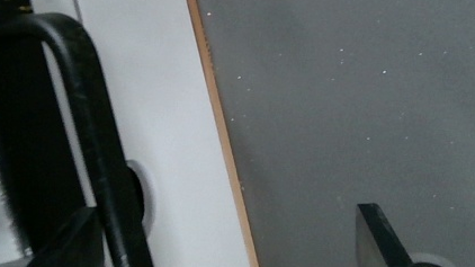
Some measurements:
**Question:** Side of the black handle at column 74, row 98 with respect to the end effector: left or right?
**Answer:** left

